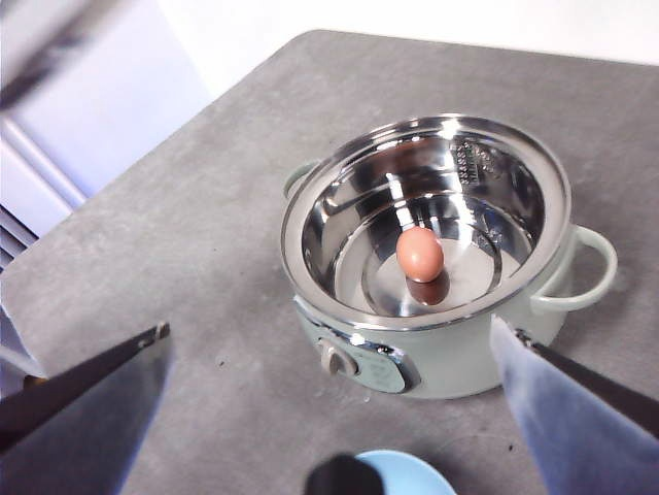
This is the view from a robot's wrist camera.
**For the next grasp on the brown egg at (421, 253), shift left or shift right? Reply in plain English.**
My answer: right.

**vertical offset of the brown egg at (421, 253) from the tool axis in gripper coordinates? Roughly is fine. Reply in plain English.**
The gripper should go 82 millimetres down.

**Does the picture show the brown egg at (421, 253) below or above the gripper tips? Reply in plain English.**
The brown egg at (421, 253) appears above the gripper tips in the picture.

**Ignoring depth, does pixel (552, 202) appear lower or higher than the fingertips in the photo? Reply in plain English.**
In the photo, pixel (552, 202) appears higher than the fingertips.

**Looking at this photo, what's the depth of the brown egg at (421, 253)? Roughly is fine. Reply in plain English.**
410 millimetres, roughly.

